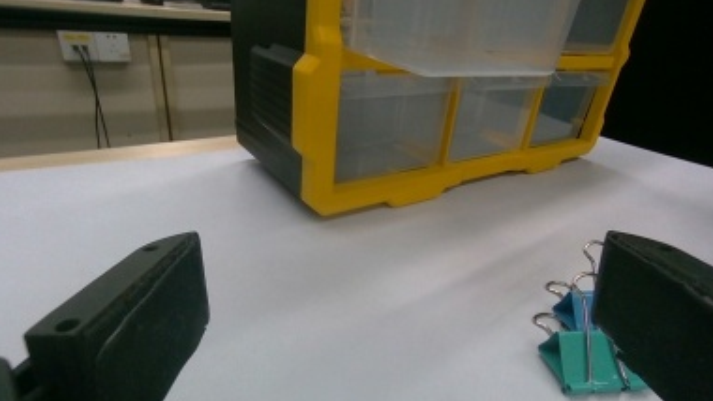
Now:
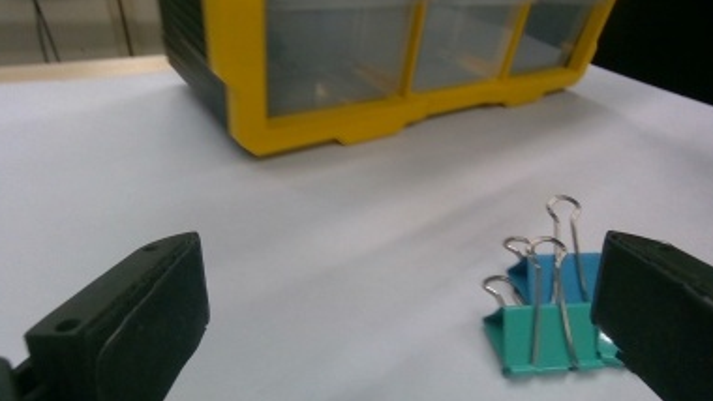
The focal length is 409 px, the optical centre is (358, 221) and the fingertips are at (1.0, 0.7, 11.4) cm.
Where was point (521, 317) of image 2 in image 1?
[574, 341]
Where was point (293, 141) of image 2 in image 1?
[352, 203]
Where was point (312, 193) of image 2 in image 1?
[372, 247]
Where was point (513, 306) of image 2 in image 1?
[565, 332]
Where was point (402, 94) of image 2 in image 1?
[440, 163]
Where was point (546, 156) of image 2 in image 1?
[572, 213]
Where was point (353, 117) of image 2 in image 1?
[401, 183]
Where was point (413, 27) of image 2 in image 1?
[449, 107]
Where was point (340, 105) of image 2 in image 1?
[389, 174]
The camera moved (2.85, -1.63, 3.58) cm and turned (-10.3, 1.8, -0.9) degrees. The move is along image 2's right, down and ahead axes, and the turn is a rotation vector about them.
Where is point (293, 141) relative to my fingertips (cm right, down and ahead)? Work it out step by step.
Same point in image 1: (352, 203)
Lens distortion: small
Corrected for the turn = (352, 203) rotated by (10.3, -1.8, 0.9) degrees = (340, 128)
Parallax in x = 340 - 293 = 47 px
Pixels from centre = 340 - 358 = -18 px
Depth = (focal length · move right - pixels from centre · move ahead) / parallax = (409 · 2.85 - (-18) · 3.58) / 47 = (1165.65 - (-64.44)) / 47 = 1230.09 / 47 = 26.2 cm
Right of the camera = (x - centre x) · depth / focal length = (293 - 358) · 26.2 / 409 = -4.2 cm
Down from the camera = (y - centre y) · depth / focal length = (141 - 221) · 26.2 / 409 = -5.1 cm
Offset = (right, down, depth) - fingertips = (-4.2, -5.1, 26.2) - (1.0, 0.7, 11.4) = (-5.2, -5.8, 14.8) cm
Between the fingers? no
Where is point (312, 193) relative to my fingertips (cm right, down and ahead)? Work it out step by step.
Same point in image 1: (372, 247)
Lens distortion: small
Corrected for the turn = (372, 247) rotated by (10.3, -1.8, 0.9) degrees = (359, 173)
Parallax in x = 359 - 312 = 47 px
Pixels from centre = 359 - 358 = 1 px
Depth = (focal length · move right - pixels from centre · move ahead) / parallax = (409 · 2.85 - 1 · 3.58) / 47 = (1165.65 - 3.58) / 47 = 1162.07 / 47 = 24.7 cm
Right of the camera = (x - centre x) · depth / focal length = (312 - 358) · 24.7 / 409 = -2.8 cm
Down from the camera = (y - centre y) · depth / focal length = (193 - 221) · 24.7 / 409 = -1.7 cm
Offset = (right, down, depth) - fingertips = (-2.8, -1.7, 24.7) - (1.0, 0.7, 11.4) = (-3.8, -2.4, 13.3) cm
Between the fingers? no
